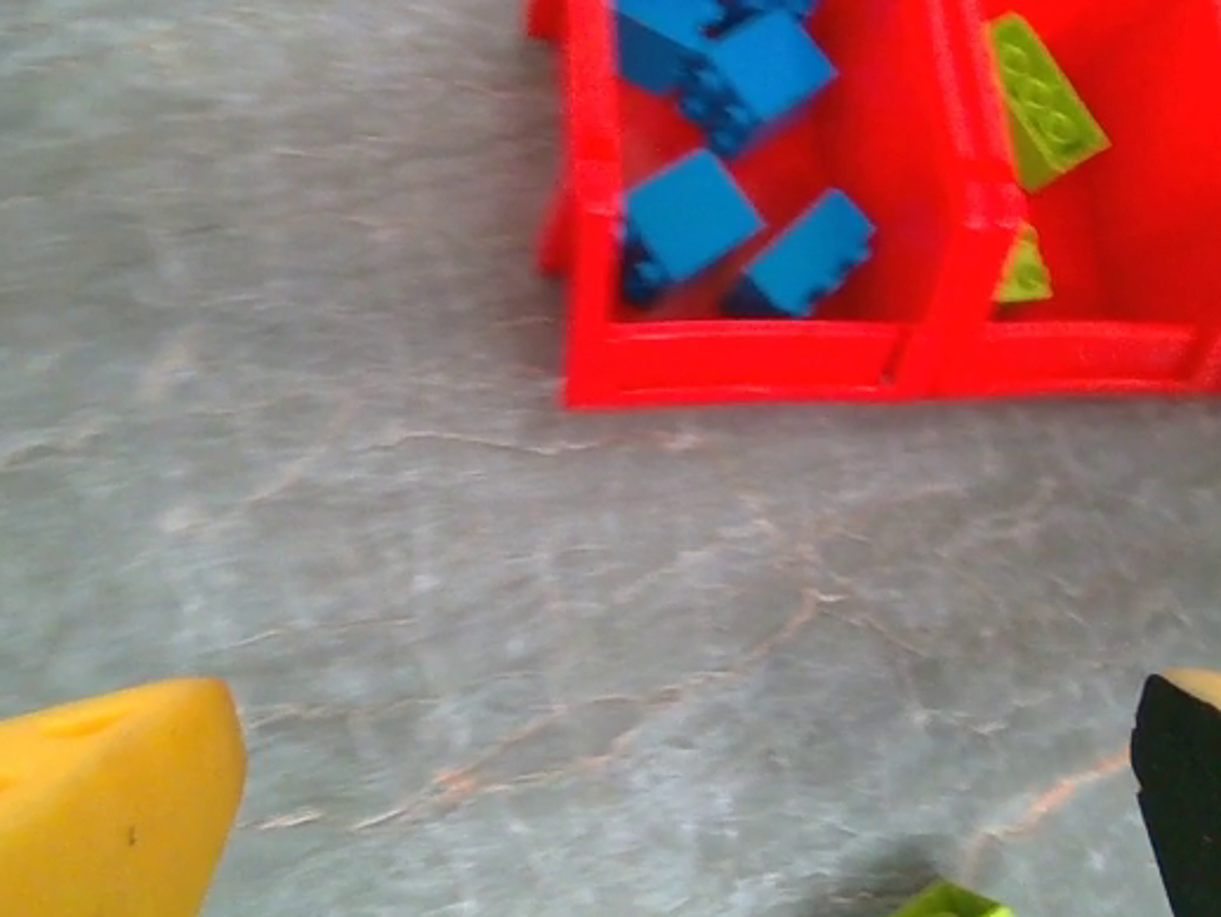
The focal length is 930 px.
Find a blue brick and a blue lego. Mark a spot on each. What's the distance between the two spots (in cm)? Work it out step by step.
Blue brick: at (750, 81), depth ≈ 31.0 cm
Blue lego: at (812, 258), depth ≈ 29.9 cm
Gap across the image ≈ 6.4 cm
Depth gap = 31.0 - 29.9 = 1.1 cm
Distance = sqrt(gap across the image^2 + depth gap^2) = sqrt(6.4^2 + 1.1^2) = 6.5 cm
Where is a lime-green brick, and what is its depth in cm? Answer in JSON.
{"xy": [939, 906], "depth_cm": 28.3}
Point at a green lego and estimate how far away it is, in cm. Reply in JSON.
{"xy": [1052, 130], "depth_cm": 36.4}
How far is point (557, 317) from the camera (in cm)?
30.5
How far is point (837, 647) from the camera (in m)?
0.303
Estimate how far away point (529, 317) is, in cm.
30.2
